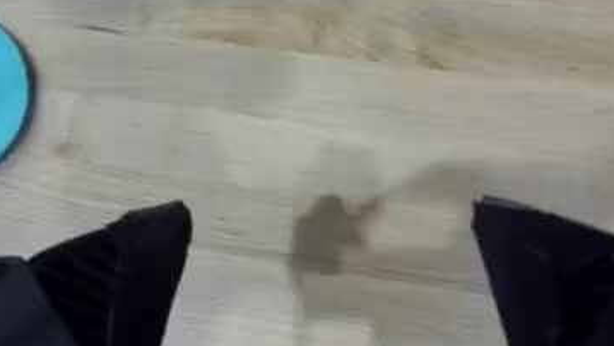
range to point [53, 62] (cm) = 43.1
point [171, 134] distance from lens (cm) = 41.7
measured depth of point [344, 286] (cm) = 39.7
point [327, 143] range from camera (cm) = 40.4
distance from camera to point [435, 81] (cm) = 39.7
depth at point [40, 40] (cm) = 43.3
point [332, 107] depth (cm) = 40.5
